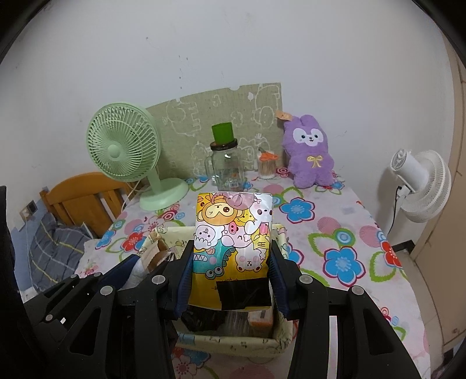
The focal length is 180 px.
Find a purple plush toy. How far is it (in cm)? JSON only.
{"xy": [305, 144], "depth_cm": 43.6}
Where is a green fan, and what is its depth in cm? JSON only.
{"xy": [123, 141], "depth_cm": 33.8}
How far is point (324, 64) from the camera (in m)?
0.381
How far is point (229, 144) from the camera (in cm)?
42.5
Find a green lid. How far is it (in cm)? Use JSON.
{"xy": [222, 132], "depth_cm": 41.6}
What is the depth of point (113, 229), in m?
0.442
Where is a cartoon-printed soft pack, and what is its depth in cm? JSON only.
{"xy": [233, 223], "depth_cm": 10.7}
